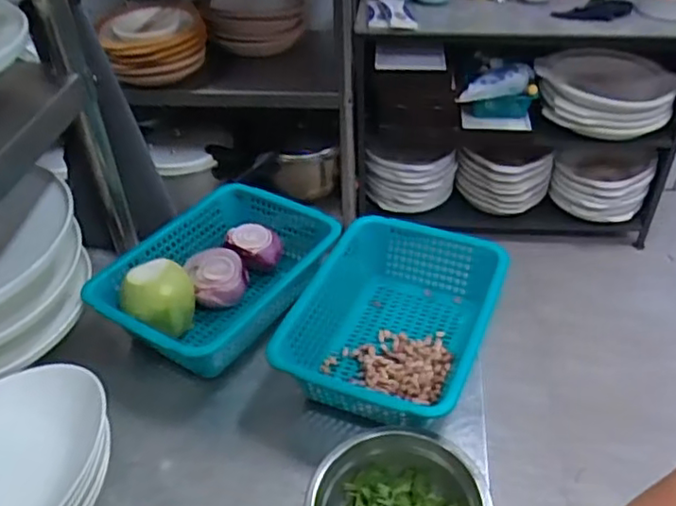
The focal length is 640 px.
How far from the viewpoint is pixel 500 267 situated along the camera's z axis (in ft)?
2.619

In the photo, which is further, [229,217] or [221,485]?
[229,217]

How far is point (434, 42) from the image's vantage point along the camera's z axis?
1993mm

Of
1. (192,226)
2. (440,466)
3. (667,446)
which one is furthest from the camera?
(667,446)

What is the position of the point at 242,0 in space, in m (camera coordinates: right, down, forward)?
(-0.328, -0.872, 2.209)

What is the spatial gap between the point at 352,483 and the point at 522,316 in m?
1.333

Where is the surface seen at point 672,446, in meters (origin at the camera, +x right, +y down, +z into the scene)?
(0.878, 0.510, 1.631)

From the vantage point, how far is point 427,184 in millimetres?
2245

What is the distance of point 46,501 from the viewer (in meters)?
0.667

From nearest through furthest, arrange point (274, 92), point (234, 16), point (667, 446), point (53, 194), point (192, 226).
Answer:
point (53, 194), point (192, 226), point (667, 446), point (274, 92), point (234, 16)

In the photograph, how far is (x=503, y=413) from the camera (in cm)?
166.8

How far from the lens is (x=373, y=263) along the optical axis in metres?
0.876

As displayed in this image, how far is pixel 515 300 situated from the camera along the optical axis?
1.921 m

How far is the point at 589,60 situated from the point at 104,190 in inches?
66.86

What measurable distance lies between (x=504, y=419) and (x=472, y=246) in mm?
971

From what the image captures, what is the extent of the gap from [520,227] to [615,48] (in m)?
0.689

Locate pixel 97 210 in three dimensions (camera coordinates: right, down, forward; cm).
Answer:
(-35.0, -6.1, 94.5)

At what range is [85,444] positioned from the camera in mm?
683

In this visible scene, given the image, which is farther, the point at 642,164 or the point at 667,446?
the point at 642,164

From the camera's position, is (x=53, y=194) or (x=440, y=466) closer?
(x=440, y=466)

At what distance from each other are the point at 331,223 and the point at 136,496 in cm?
40.8

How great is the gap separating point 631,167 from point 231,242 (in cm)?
167.5

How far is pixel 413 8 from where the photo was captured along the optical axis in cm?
205.9
